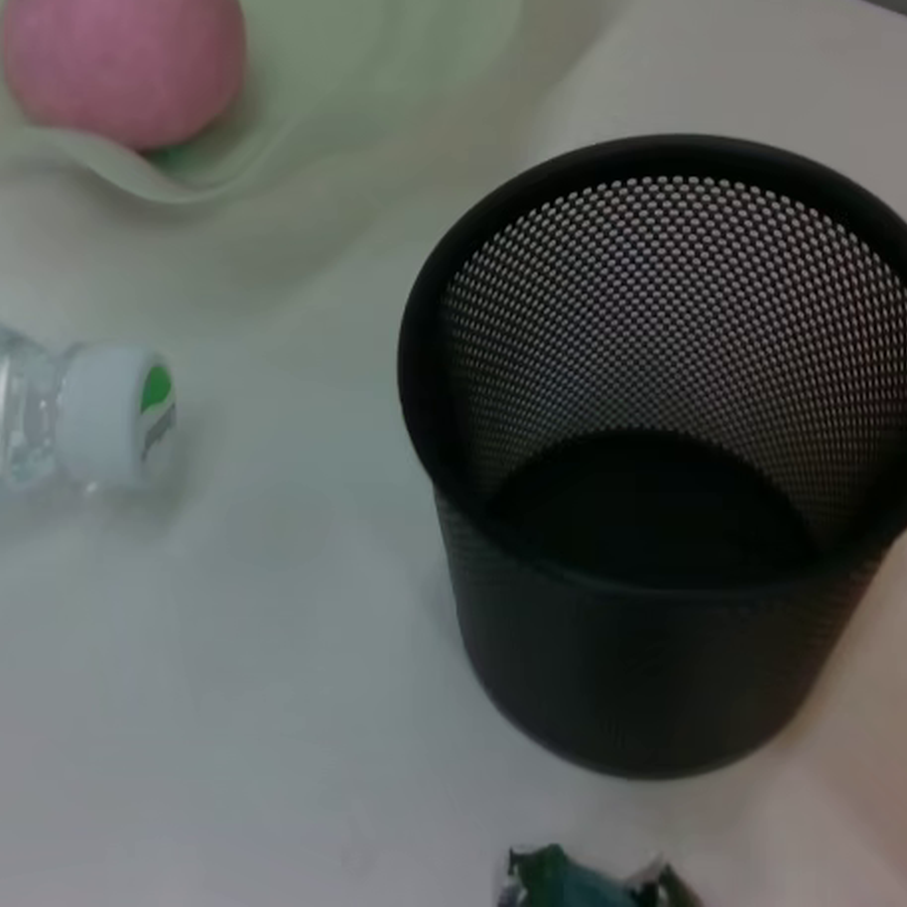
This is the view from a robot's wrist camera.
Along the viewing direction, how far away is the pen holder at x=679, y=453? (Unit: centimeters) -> 27.6 centimeters
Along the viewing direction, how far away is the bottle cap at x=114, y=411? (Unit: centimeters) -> 26.3 centimeters
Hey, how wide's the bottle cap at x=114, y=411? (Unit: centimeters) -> 2.7 centimeters
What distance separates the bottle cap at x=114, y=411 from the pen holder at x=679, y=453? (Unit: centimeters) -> 12.8 centimeters
